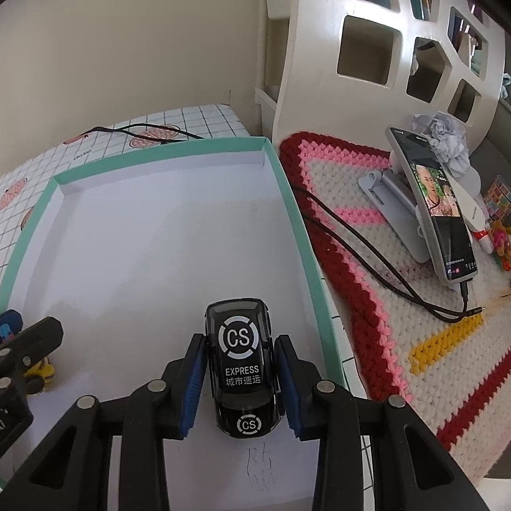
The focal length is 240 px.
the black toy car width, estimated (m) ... 0.029
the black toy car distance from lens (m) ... 0.096
